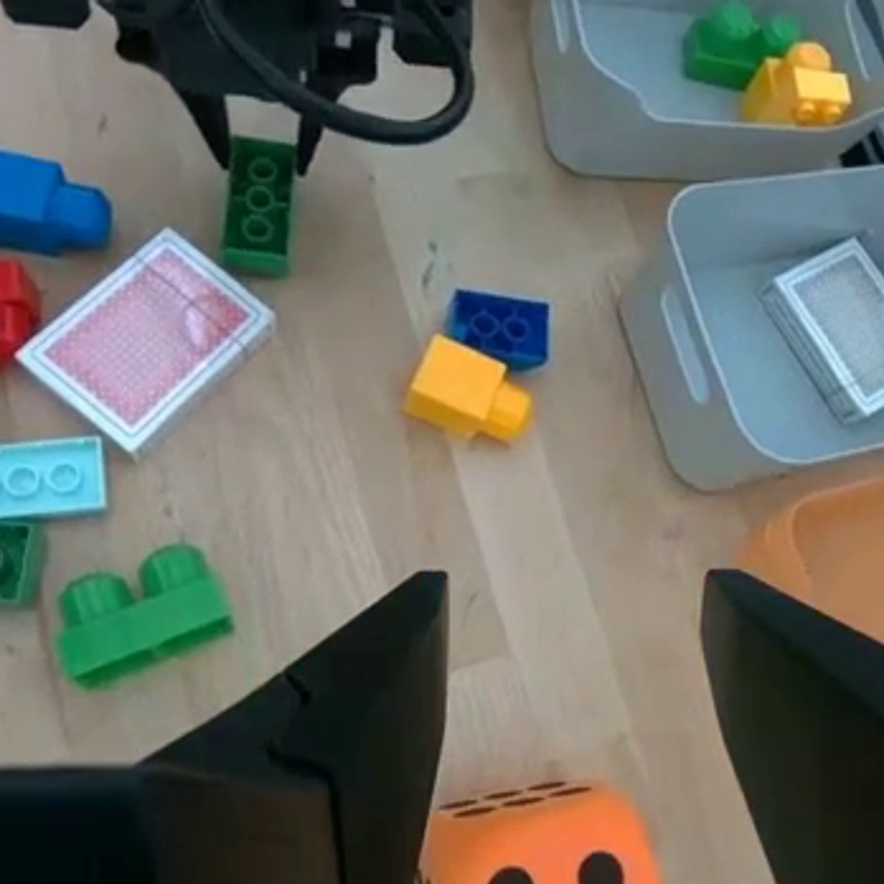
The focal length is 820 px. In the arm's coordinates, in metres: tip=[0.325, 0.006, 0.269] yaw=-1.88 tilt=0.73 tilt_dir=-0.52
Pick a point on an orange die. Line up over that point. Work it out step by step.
Orange die: pixel (529, 872)
Where the gripper would land: (402, 710)
Offset right in the image ≈ 0.039 m
Offset up in the image ≈ -0.057 m
Image right, in the arm's axes = (cos(yaw), sin(yaw)) = (cos(-1.88), sin(-1.88)) = (-0.304, -0.953)
Image up, in the arm's axes = (-sin(yaw), cos(yaw)) = (0.953, -0.304)
Move = offset right * image right + offset up * image up = 0.039 * (-0.304, -0.953) + (-0.057) * (0.953, -0.304) = (-0.066, -0.020) m
Goal = tip + move = (0.325, 0.006) + (-0.066, -0.020) = (0.259, -0.014) m
Length of the move = sqrt((-0.066)^2 + (-0.020)^2) = 0.069 m
Lined up before moving (within 0.02 m)? 0.069 >= 0.02, so no
